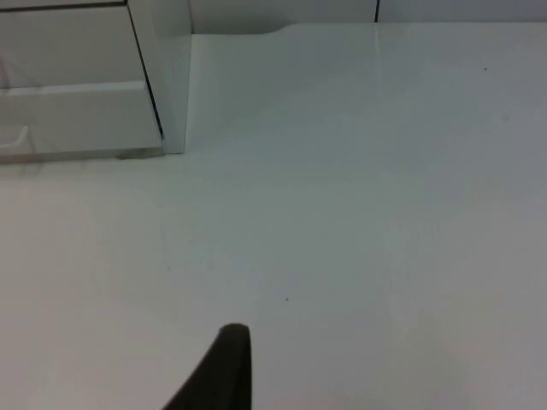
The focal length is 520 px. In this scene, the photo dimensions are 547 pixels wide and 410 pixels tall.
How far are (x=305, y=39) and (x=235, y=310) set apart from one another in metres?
0.406

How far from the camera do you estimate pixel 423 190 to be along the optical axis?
20.01 inches

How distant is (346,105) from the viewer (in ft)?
1.962

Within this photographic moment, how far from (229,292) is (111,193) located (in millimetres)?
178

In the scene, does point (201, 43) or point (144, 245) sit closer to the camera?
point (144, 245)

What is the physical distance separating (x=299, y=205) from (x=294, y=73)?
213 mm

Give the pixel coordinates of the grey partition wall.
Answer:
(282,11)

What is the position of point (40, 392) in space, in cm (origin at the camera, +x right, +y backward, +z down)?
(-17.9, -40.6, 13.4)

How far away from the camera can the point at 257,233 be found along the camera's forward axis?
490 mm

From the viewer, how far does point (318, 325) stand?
16.75 inches

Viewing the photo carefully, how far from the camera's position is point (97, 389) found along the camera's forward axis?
40.4 cm

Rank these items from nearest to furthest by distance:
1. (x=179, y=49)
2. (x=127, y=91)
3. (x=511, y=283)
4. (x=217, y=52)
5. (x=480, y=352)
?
(x=480, y=352) < (x=511, y=283) < (x=127, y=91) < (x=179, y=49) < (x=217, y=52)

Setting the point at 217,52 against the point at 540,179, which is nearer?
the point at 540,179

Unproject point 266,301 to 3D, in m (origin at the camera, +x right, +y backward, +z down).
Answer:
(-0.005, -0.443, 0.069)

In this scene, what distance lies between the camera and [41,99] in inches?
19.17

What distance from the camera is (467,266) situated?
45.1 centimetres

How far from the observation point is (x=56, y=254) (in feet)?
1.609

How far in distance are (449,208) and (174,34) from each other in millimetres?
335
